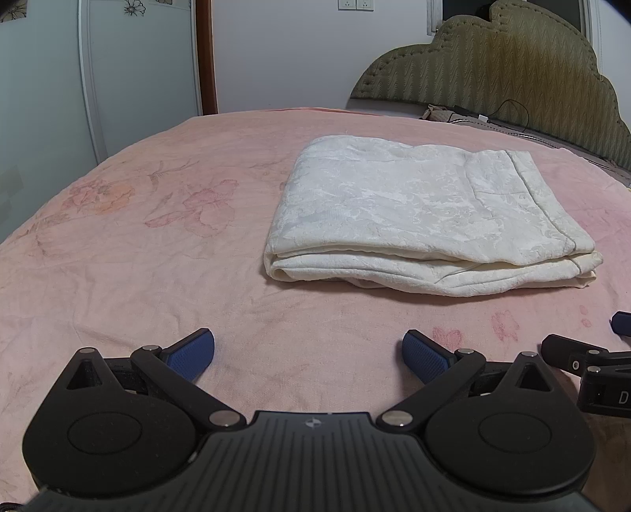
Operator: farther from camera: the spot at x=206, y=118 or the spot at x=316, y=141?
A. the spot at x=316, y=141 B. the spot at x=206, y=118
Robot: B. the spot at x=206, y=118
Operator: farther from camera: the spot at x=538, y=155 or the spot at x=379, y=45?
A. the spot at x=538, y=155 B. the spot at x=379, y=45
Robot: B. the spot at x=379, y=45
Operator: farther from camera: the spot at x=218, y=115 or the spot at x=326, y=152?
A. the spot at x=326, y=152 B. the spot at x=218, y=115
Robot: B. the spot at x=218, y=115
Operator: What's the spatial distance between the spot at x=218, y=115 and the spot at x=538, y=155?
A. 1306 mm B. 796 mm
Robot: B. 796 mm
Operator: Does the spot at x=420, y=241 sit beyond the 90 mm mark from the camera?
A. No B. Yes
Robot: B. Yes
Operator: How far apart, point to point, are the spot at x=206, y=118 and the spot at x=316, y=141?
A. 458 mm B. 973 mm
Robot: A. 458 mm
Operator: Between the spot at x=420, y=241 and the spot at x=379, y=45, how far is it?
A. 2919 mm B. 1469 mm
Robot: B. 1469 mm
